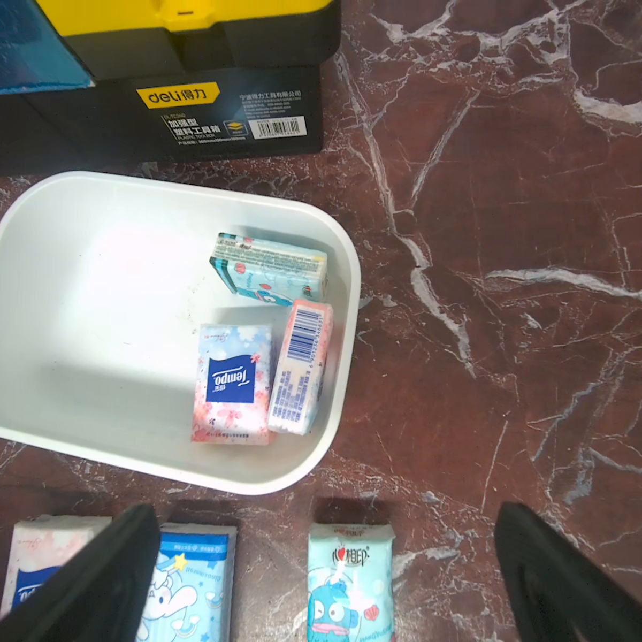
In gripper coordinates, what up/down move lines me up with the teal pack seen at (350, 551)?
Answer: 12.7 cm down.
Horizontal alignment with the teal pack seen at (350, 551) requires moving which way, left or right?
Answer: Right.
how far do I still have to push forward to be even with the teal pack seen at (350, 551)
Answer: 7.2 cm.
